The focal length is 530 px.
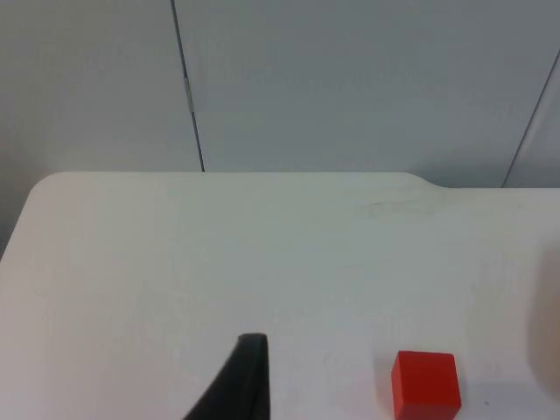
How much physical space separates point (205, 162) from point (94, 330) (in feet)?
0.83

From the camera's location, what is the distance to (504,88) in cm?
61.3

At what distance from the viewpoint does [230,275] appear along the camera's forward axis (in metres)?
0.60

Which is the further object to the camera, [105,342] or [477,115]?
[477,115]

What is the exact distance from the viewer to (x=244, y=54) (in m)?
0.57

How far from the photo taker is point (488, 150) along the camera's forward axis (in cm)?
68.9

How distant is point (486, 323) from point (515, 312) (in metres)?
0.04

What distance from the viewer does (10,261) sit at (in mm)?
616

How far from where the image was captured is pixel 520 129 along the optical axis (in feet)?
2.17

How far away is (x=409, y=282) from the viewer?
1.961 ft

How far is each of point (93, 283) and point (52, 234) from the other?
0.10 meters

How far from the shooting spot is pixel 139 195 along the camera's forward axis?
687 mm

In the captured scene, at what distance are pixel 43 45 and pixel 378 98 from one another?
1.203ft

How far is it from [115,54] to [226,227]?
0.745 ft

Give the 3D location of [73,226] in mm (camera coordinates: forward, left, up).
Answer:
(652, 254, -8)

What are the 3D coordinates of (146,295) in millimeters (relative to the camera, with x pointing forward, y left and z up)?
(585, 149, -82)

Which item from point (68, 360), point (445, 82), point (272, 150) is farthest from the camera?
point (272, 150)

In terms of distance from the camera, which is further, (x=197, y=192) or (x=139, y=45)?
(x=197, y=192)

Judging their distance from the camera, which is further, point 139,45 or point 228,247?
point 228,247

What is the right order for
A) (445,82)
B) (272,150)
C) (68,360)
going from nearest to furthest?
(68,360)
(445,82)
(272,150)

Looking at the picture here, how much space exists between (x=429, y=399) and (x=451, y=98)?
1.124ft

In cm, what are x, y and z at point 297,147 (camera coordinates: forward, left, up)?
(68.0, -1.7, 9.2)

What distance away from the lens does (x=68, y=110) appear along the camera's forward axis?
63.2cm
